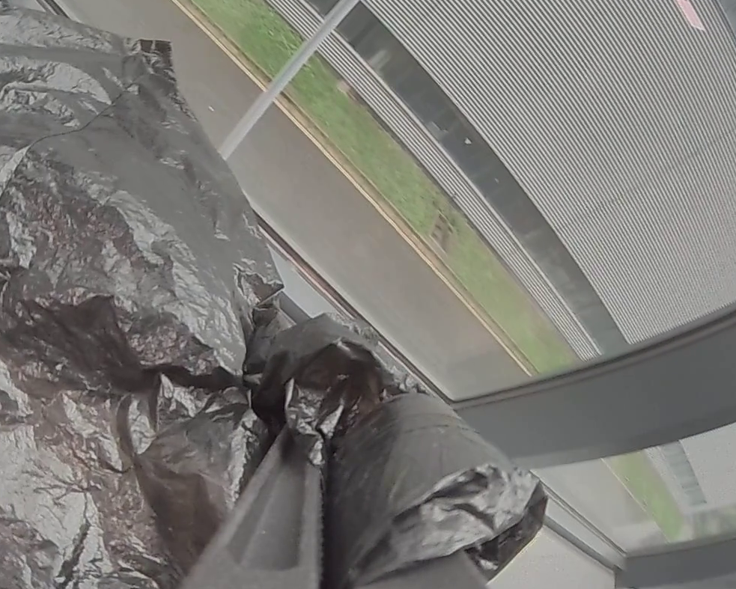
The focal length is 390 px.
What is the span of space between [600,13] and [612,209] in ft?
0.866

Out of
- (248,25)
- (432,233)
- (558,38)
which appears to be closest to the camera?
(558,38)

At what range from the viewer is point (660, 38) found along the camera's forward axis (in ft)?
1.086

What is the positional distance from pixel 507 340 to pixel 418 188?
35.6 centimetres

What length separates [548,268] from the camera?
0.596m

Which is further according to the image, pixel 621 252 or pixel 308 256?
pixel 308 256

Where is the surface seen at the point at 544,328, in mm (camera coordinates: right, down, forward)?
(321, 70, 694)

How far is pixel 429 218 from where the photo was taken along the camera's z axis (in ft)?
1.969

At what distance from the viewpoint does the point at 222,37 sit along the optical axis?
476 millimetres

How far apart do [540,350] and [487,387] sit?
0.177 m

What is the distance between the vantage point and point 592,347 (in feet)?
2.263

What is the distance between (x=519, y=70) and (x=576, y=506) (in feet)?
4.554

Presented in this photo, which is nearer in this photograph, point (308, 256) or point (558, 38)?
point (558, 38)

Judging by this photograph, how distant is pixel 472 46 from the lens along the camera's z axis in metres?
0.404

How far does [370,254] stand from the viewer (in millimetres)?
694

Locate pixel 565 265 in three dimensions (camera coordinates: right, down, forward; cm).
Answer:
(31.0, -3.7, 58.4)

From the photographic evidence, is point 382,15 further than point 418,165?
No

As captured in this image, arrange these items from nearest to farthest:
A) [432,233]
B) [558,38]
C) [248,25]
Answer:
[558,38], [248,25], [432,233]

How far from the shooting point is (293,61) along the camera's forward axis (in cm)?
47.8

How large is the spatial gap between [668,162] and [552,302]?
0.291 metres

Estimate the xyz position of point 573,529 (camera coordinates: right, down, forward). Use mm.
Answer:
(711, 830, 1207)

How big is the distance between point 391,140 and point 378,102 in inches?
2.32

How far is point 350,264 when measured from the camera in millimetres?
728
